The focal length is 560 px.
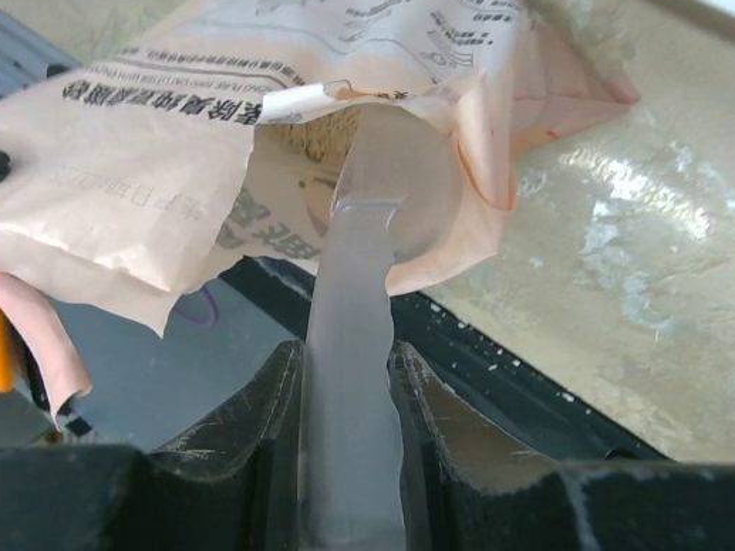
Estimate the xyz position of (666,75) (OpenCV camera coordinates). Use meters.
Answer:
(0.160, -0.107, 0.302)

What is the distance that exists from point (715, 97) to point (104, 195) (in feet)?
0.98

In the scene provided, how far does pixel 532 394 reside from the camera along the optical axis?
0.41m

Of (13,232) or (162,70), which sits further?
(162,70)

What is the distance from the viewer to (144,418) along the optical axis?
70.4 cm

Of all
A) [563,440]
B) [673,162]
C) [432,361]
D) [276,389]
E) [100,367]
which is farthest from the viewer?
[100,367]

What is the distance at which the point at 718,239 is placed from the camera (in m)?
0.32

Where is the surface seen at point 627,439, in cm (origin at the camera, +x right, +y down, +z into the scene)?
(18.0, 11.4, 38.5)

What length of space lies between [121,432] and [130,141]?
0.66 m

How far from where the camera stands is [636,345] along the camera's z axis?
1.189 ft

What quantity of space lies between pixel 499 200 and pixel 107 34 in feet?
1.51

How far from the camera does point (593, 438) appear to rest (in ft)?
1.30

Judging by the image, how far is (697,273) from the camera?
328 millimetres

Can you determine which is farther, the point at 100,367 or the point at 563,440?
the point at 100,367

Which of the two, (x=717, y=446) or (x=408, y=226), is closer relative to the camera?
(x=408, y=226)

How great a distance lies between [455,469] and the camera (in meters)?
0.07

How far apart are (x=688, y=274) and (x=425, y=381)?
0.929 ft

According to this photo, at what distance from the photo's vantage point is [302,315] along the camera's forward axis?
19.43 inches

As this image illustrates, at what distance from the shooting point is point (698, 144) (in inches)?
12.01

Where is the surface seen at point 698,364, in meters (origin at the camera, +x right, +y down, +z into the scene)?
(0.205, 0.055, 0.347)

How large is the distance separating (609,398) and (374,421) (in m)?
0.32

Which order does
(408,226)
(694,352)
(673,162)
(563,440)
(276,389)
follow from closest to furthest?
(276,389)
(408,226)
(673,162)
(694,352)
(563,440)

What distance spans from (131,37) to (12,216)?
0.36 metres
